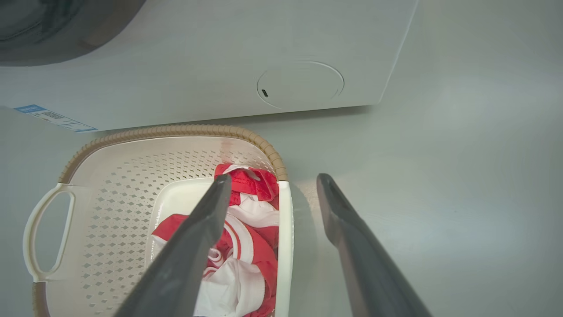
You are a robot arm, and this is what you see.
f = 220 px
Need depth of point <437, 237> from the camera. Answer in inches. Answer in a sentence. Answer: The range from the camera to point <437, 237> is 11 inches.
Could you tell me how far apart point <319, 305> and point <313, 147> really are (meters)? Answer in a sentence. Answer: Point <319, 305> and point <313, 147> are 0.24 meters apart.
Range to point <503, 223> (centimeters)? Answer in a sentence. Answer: The camera sees point <503, 223> at a depth of 27 centimeters.
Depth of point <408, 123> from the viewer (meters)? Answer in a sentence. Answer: In camera coordinates, point <408, 123> has a depth of 0.34 meters.
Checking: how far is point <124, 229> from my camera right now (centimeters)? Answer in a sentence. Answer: Point <124, 229> lies at roughly 32 centimeters from the camera.
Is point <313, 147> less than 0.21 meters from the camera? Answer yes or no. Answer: no
